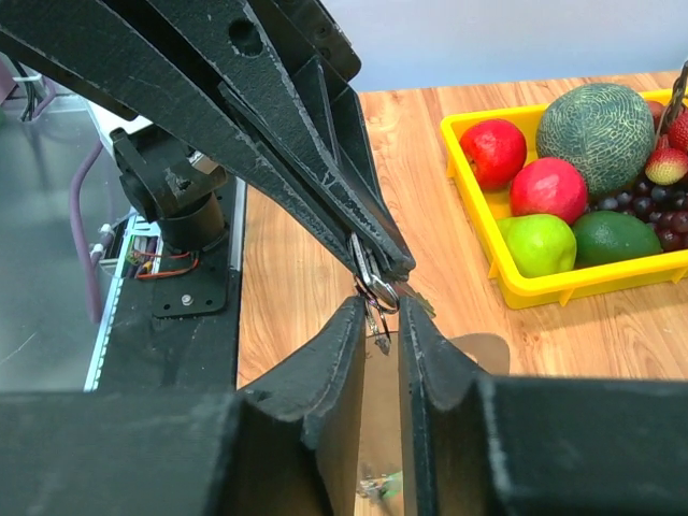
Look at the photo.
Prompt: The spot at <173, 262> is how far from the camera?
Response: 19.3 in.

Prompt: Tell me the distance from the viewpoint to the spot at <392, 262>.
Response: 5.7 in.

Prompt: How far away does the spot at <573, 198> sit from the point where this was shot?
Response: 17.2 in.

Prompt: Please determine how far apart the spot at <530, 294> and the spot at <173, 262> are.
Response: 13.9 in.

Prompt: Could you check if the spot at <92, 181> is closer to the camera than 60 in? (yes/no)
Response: Yes.

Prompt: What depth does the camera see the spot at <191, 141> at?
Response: 5.2 in.

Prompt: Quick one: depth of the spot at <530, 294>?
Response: 15.3 in.

